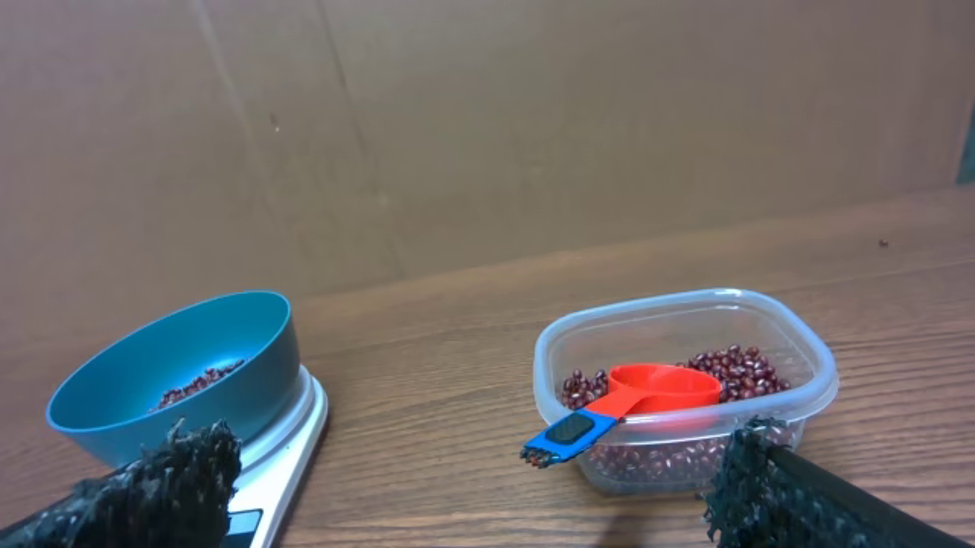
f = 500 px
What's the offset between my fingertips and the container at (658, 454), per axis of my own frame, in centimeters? 9.2 centimetres right, 12.4 centimetres down and 12.5 centimetres forward in the gripper frame.
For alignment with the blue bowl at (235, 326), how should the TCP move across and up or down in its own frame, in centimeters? The sideways and vertical offset from the gripper's axis to the blue bowl at (235, 326) is 22.5 centimetres left and 15.8 centimetres down.
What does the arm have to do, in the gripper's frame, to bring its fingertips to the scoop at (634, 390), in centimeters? Measured from the fingertips in the gripper frame, the scoop at (634, 390) lies 8.2 centimetres right, 10.2 centimetres down and 15.0 centimetres forward.
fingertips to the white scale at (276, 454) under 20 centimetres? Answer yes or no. no
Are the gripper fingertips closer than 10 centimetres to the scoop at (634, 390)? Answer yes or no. no
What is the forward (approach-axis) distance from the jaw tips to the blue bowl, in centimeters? About 30.9 centimetres along the axis.
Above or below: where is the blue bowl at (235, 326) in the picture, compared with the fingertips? In the picture, the blue bowl at (235, 326) is above the fingertips.
